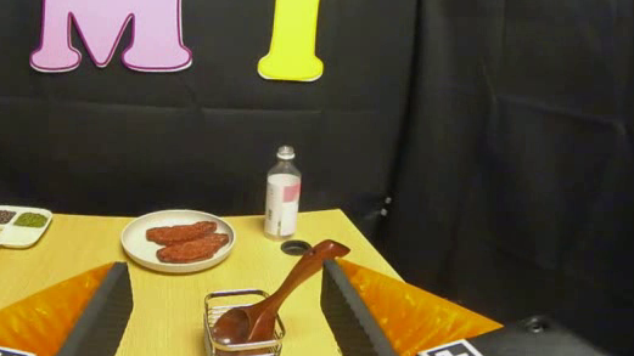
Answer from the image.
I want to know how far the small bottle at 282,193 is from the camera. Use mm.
Looks like 689 mm.
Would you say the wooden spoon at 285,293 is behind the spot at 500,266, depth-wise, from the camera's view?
No.
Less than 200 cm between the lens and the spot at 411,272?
Yes.
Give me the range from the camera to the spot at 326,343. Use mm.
Its depth is about 469 mm.
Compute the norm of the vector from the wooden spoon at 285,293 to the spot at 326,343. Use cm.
My estimate is 15.7 cm.
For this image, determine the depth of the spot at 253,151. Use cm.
I'd estimate 90.8 cm.
